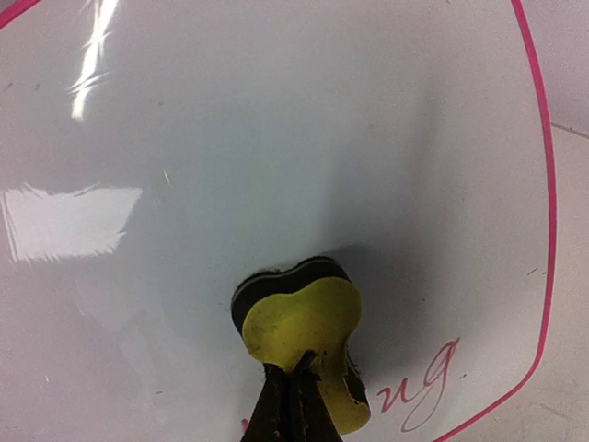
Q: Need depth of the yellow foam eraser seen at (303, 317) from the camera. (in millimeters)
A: Approximately 81 millimeters.
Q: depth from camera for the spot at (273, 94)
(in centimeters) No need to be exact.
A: Approximately 9 centimeters.
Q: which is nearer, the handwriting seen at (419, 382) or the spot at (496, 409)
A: The handwriting seen at (419, 382).
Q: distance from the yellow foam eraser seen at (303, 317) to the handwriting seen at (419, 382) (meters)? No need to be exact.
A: Approximately 0.09 meters.
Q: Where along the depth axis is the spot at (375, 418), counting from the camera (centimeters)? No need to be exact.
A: Approximately 13 centimeters.
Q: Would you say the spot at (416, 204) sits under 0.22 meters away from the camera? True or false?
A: True.
